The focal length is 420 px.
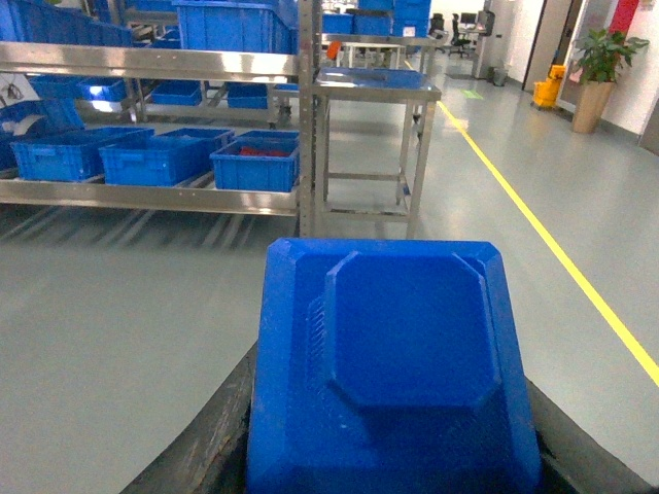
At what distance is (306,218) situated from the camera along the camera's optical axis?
2002mm

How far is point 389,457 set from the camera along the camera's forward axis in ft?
0.20

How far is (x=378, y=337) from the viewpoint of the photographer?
0.07 meters

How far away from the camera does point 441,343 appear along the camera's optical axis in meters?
0.07

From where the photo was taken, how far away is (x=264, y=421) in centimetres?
6.3

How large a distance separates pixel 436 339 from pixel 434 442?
15 mm

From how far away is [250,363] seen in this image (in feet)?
0.25

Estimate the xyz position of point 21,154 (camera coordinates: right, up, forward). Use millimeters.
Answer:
(-1412, 460, 1843)

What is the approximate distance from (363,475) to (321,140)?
1.91 metres

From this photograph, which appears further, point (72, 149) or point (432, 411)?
point (72, 149)

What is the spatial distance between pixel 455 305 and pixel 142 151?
196.6 cm

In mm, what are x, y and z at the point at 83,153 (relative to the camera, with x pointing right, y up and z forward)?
(-1137, 466, 1850)

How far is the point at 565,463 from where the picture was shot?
0.06m

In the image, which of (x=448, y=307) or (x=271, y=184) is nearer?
(x=448, y=307)

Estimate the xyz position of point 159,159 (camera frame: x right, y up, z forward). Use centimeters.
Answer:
(-77.8, 43.0, 179.9)

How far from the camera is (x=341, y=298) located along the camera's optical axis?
0.218ft

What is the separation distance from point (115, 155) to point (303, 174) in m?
0.81

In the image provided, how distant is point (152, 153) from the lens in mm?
1782

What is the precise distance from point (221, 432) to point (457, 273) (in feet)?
0.15
